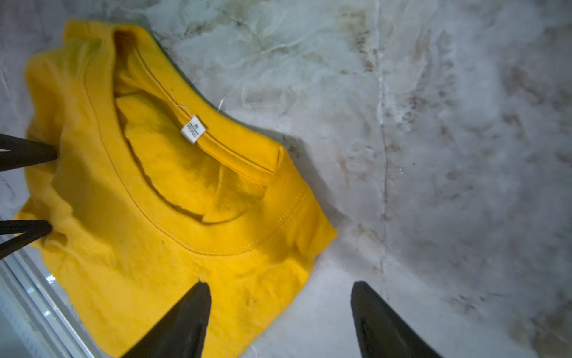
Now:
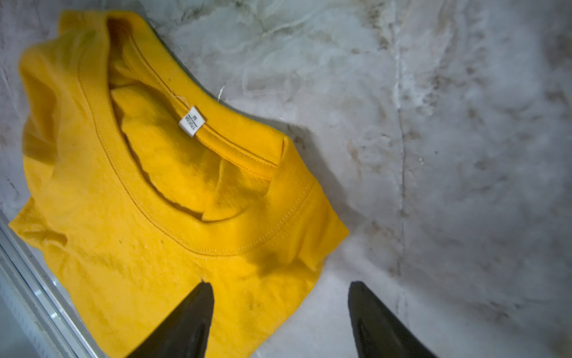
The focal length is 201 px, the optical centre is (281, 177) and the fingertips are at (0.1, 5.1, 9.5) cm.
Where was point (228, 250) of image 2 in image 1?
[227, 250]
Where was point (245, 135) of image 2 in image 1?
[244, 144]
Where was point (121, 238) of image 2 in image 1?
[122, 239]
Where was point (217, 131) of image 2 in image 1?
[218, 139]
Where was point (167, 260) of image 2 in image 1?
[168, 260]
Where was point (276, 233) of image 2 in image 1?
[271, 235]
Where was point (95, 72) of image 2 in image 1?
[101, 80]
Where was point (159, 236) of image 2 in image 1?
[160, 237]
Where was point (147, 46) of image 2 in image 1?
[150, 57]
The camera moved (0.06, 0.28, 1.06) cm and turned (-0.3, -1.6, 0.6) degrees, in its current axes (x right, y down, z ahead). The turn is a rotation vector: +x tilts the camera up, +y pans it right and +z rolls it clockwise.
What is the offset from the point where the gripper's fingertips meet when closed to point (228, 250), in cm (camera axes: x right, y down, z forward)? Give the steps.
In image 1: (227, 250)
Lens distortion: small
Corrected for the turn = (227, 250) rotated by (0.3, 1.6, -0.6) degrees = (234, 249)
Parallax in x = 234 - 228 = 6 px, too small to triangulate
Depth by eye ~ 11.7 cm
Right of the camera ~ -3.1 cm
Down from the camera ~ 4.0 cm
From the fingertips = (right, down, depth) - fingertips = (-3.1, 4.0, 11.7) - (0.1, 5.1, 9.5) = (-3.2, -1.1, 2.2) cm
Is that point where the fingertips would close? no
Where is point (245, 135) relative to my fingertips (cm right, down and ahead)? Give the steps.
In image 1: (244, 144)
Lens distortion: small
Corrected for the turn = (244, 144) rotated by (0.3, 1.6, -0.6) degrees = (249, 143)
Parallax in y = 143 - 135 = 8 px, too small to triangulate
Depth by eye ~ 11.9 cm
Right of the camera ~ -2.1 cm
Down from the camera ~ -2.3 cm
From the fingertips = (right, down, depth) - fingertips = (-2.1, -2.3, 11.9) - (0.1, 5.1, 9.5) = (-2.2, -7.4, 2.4) cm
Is that point where the fingertips would close? no
